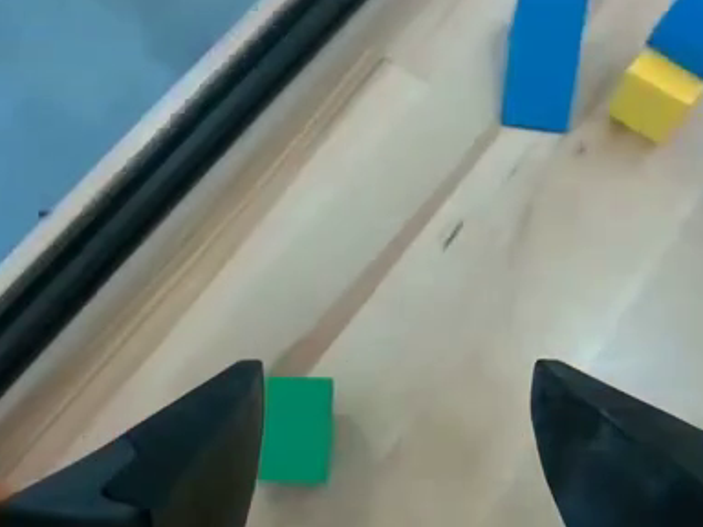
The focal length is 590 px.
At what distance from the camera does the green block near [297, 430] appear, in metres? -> 0.21 m
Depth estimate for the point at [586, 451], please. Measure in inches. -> 3 in
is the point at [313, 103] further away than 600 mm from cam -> no
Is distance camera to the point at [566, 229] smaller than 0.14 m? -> no
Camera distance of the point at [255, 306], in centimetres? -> 25 cm
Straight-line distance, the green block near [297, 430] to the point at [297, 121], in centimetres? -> 14 cm
